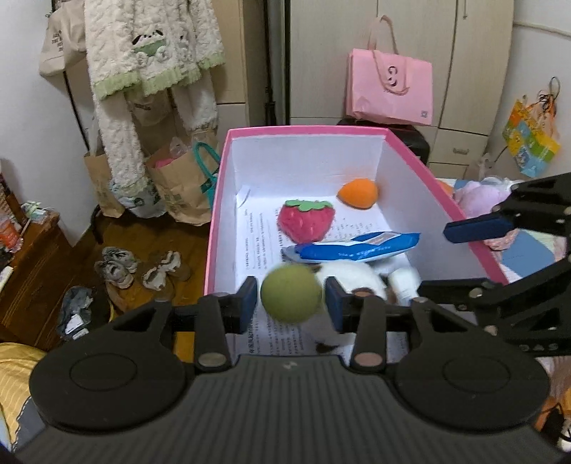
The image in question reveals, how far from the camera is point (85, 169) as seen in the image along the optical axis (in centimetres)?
100.9

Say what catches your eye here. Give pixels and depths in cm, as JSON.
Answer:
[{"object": "blurred green ball", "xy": [291, 296], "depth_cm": 13.9}, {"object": "orange plush fruit", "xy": [359, 193], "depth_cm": 34.6}, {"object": "pink box", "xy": [307, 130], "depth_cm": 30.7}, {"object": "pink bag", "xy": [389, 89], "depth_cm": 80.7}, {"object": "red plush strawberry", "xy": [307, 223], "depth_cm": 29.0}, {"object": "purple plush", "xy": [478, 196], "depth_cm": 30.4}]

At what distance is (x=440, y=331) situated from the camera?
0.248 feet

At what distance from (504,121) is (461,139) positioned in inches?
10.17

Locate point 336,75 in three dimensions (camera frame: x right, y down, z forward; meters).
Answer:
(0.182, -0.545, 0.888)

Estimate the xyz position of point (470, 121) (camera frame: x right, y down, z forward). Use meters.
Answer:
(0.855, -0.462, 0.972)

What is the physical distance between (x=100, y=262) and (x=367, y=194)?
46.82 inches

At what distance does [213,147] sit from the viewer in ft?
3.40

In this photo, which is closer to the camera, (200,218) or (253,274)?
(253,274)

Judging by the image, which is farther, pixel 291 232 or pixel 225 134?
pixel 225 134

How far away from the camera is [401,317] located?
3.60 inches

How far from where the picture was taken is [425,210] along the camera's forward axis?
247 millimetres

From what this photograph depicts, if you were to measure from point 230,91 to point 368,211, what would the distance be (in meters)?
0.95

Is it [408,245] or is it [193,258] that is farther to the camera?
[193,258]

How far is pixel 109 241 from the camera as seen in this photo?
1165 millimetres

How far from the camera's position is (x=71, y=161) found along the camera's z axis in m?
0.91

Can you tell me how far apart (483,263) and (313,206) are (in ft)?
0.62

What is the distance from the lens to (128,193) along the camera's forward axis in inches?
28.80
